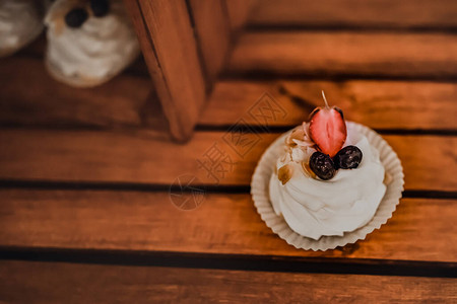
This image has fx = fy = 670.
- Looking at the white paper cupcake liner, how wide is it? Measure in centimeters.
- 8cm
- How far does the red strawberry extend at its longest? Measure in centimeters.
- 3cm
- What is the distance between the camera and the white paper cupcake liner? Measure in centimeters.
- 33cm
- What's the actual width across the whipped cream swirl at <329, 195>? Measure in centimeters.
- 5cm
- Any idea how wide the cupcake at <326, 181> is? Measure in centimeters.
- 7cm
